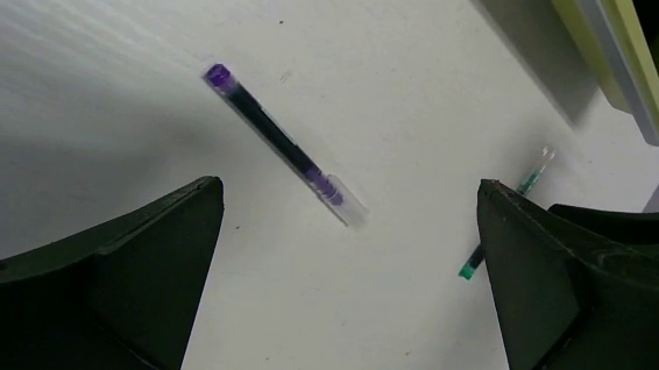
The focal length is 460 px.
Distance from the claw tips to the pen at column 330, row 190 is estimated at 121 millimeters.
